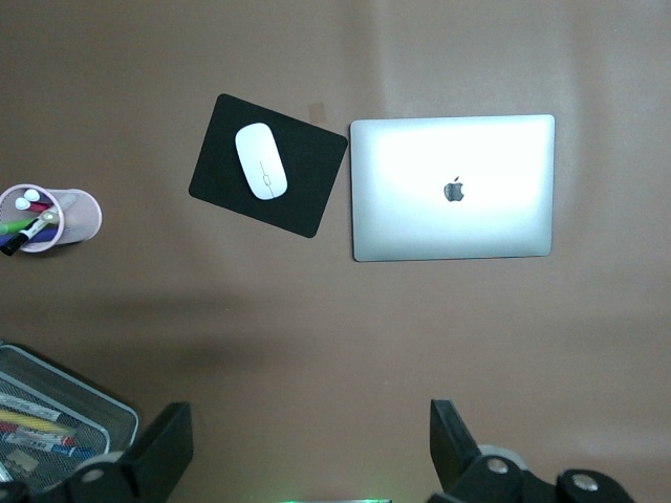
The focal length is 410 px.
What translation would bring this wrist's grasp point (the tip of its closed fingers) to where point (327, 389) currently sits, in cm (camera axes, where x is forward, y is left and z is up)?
(49.6, 0.8, -15.5)

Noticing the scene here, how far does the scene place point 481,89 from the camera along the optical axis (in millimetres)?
599

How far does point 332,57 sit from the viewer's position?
0.596 m

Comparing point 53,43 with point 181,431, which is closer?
point 181,431

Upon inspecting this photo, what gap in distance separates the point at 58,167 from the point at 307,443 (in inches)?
23.30

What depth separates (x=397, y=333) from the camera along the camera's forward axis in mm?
647

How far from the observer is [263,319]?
647 mm

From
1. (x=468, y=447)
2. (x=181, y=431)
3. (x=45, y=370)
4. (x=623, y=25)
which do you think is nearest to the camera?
(x=468, y=447)

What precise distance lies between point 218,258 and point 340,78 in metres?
0.330

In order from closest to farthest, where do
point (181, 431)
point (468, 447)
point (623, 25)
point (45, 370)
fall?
point (468, 447), point (181, 431), point (623, 25), point (45, 370)

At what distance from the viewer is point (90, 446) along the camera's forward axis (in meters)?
0.615

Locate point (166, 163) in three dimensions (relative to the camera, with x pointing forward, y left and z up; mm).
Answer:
(619, 264, 141)

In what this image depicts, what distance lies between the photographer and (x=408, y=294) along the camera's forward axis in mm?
639

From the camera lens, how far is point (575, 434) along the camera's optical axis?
66.3 cm

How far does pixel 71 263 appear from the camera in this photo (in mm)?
640

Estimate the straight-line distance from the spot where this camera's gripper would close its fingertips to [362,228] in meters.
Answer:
0.471

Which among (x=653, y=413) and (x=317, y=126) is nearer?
(x=317, y=126)

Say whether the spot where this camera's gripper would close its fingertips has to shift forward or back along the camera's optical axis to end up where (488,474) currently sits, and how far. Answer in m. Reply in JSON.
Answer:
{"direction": "back", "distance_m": 0.063}

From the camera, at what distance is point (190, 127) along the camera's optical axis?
0.611 meters

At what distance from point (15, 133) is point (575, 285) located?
2.938ft

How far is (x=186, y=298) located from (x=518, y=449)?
597 millimetres

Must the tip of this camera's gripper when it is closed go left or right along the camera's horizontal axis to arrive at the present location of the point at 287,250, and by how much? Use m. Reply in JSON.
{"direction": "left", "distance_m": 0.069}

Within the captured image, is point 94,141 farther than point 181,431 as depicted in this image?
Yes

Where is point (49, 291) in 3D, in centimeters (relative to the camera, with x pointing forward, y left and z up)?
(64.6, 46.4, -5.8)

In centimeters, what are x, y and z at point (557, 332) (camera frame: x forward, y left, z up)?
(64.2, -34.8, -12.2)

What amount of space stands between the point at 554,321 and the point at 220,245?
539 millimetres

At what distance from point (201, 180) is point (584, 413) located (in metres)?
0.717
